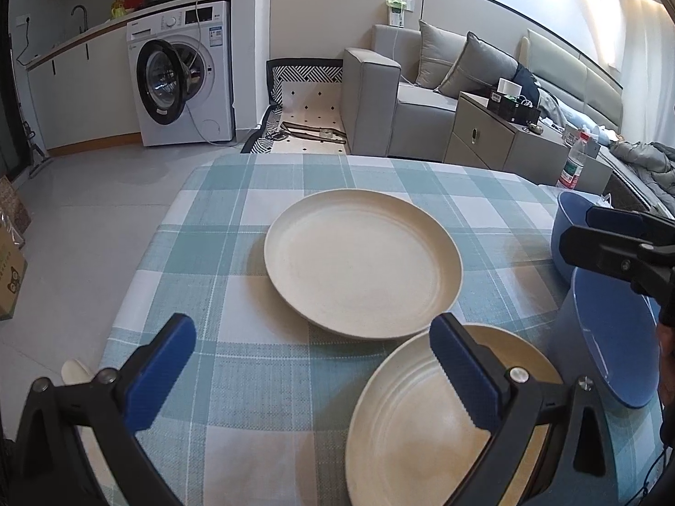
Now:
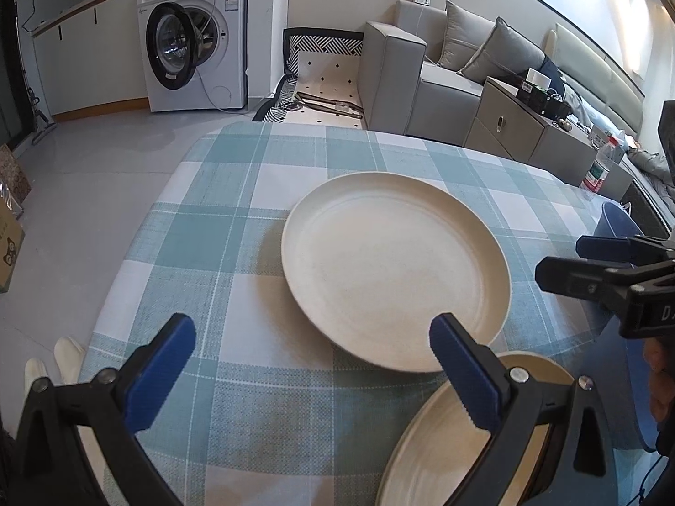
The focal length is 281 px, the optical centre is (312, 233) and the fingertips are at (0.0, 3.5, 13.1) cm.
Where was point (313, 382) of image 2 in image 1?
[293, 353]
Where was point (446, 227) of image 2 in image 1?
[406, 230]
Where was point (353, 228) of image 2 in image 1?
[324, 235]
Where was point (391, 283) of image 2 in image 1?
[357, 275]
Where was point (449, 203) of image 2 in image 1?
[409, 210]
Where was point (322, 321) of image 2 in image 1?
[300, 307]
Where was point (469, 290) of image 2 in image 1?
[427, 279]
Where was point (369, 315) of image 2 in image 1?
[338, 300]
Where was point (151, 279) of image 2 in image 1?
[161, 283]
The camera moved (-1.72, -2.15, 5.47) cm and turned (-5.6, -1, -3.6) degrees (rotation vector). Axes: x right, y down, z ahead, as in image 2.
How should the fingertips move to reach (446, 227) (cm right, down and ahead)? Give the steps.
Match in image 1: (406, 230)
Lens distortion: too large to triangulate
Depth by eye ≈ 25.7 cm
Right of the camera ≈ 13.3 cm
Down from the camera ≈ -0.6 cm
From the fingertips = (right, down, depth) − fingertips = (13.3, -0.6, 25.7) − (0.0, 3.5, 13.1) = (13.3, -4.1, 12.6) cm
Would closing now pinch that exact spot? no
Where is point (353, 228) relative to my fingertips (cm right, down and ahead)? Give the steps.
Match in image 1: (324, 235)
Lens distortion: small
With the camera's turn undone = (324, 235) rotated by (5.6, 1, 3.6) degrees = (330, 208)
Disparity in x = 330 − 353 = -23 px
Pixels from centre = 330 − 312 = 18 px
Depth = (focal length × move right − pixels from centre × move ahead) ÷ disparity = (281 × (-1.72) − 18 × 5.47) ÷ (-23) = (-483.32 − 98.46) ÷ (-23) = -581.78 ÷ (-23) = 25.3 cm
Right of the camera = (x − centre x) × depth ÷ focal length = (353 − 312) × 25.3 ÷ 281 = 3.7 cm
Down from the camera = (y − centre y) × depth ÷ focal length = (228 − 233) × 25.3 ÷ 281 = -0.5 cm
From the fingertips = (right, down, depth) − fingertips = (3.7, -0.5, 25.3) − (0.0, 3.5, 13.1) = (3.7, -4.0, 12.2) cm
Would closing now pinch that exact spot? no
